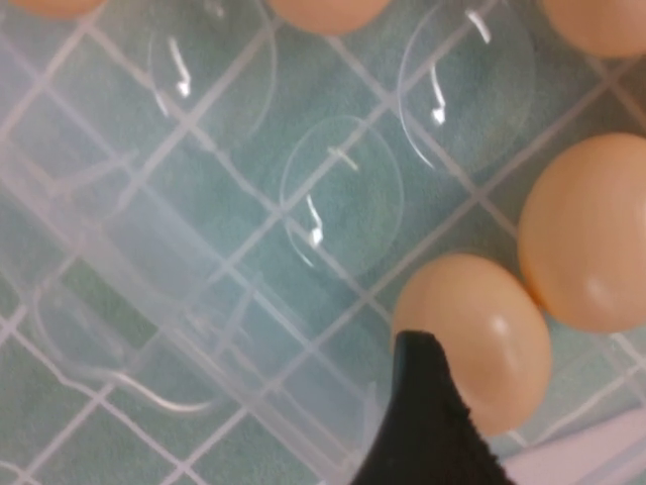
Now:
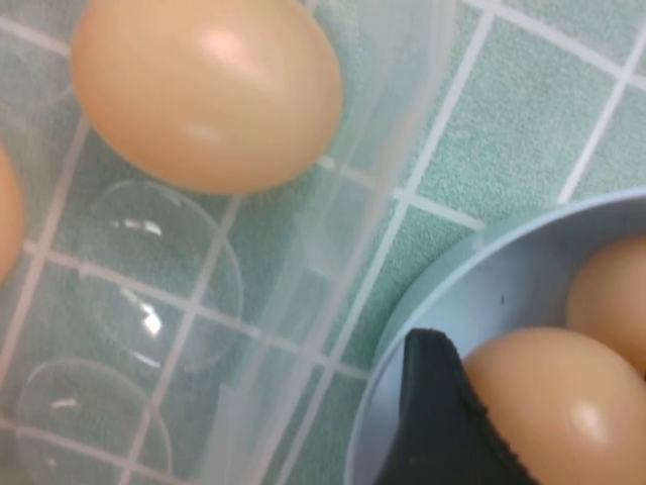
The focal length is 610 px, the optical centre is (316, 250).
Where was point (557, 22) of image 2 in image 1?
out of view
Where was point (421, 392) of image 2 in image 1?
on the gripper
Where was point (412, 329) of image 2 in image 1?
on the gripper
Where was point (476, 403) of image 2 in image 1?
on the gripper
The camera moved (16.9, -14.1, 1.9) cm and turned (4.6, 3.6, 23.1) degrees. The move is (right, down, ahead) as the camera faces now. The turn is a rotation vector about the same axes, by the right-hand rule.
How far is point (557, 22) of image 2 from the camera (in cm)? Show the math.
Same point in image 1: out of view, so can't triangulate
Depth by eye ≈ 14.2 cm
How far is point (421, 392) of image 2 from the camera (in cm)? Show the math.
Same point in image 1: it moves with the camera, so can't triangulate
Depth by eye ≈ 8.9 cm
